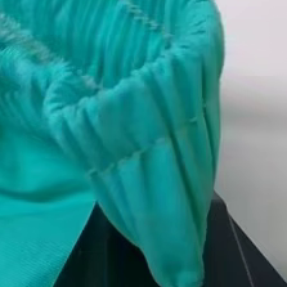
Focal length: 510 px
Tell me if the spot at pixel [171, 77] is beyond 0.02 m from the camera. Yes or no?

Yes.

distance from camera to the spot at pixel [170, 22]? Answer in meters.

0.070 m.

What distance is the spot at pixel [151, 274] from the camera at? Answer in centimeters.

6.4 cm.

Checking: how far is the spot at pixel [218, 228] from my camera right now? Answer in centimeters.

7.1 cm.

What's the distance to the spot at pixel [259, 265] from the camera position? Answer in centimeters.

6.7 cm.

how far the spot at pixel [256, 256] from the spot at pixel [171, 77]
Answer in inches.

1.1 in.

